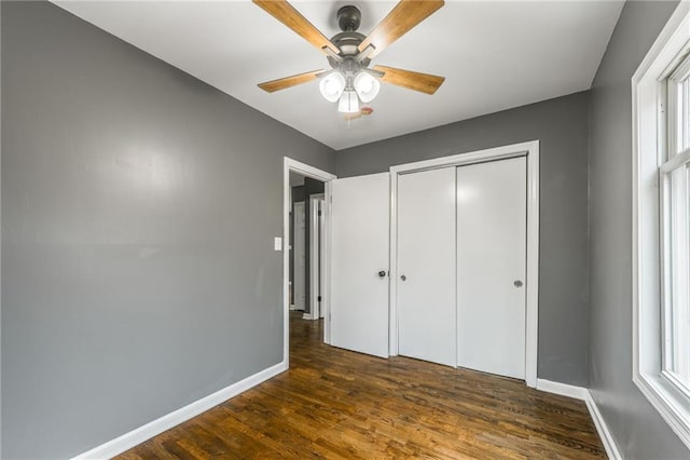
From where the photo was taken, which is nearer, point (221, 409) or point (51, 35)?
point (51, 35)

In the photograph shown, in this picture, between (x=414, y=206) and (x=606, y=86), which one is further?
(x=414, y=206)

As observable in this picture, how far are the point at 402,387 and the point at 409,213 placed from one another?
168cm

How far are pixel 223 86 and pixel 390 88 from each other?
4.27 feet

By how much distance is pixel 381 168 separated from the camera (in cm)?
339

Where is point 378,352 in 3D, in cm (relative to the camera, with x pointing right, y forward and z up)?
(37, 322, -134)

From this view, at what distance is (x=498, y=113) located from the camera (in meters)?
2.70

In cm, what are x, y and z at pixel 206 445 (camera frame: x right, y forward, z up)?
(-85, 180, -132)

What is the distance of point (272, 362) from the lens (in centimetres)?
274

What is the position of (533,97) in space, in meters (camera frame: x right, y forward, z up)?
(1.56, 2.43, 1.09)

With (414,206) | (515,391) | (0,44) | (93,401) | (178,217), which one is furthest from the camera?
(414,206)

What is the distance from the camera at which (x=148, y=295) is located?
1871 millimetres

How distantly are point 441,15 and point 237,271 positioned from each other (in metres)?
2.22

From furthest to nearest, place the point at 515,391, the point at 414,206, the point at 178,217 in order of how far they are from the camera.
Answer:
1. the point at 414,206
2. the point at 515,391
3. the point at 178,217

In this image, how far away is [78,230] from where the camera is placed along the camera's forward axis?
5.16 feet

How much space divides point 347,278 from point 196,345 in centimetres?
175

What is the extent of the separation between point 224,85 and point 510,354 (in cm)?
332

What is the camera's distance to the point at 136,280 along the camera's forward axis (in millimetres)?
1811

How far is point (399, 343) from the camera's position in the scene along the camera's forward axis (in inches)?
128

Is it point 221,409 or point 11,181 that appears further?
point 221,409

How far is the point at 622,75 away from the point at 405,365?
2754 mm

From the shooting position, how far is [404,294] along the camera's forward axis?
321 centimetres

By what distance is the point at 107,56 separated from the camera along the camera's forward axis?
5.58 feet
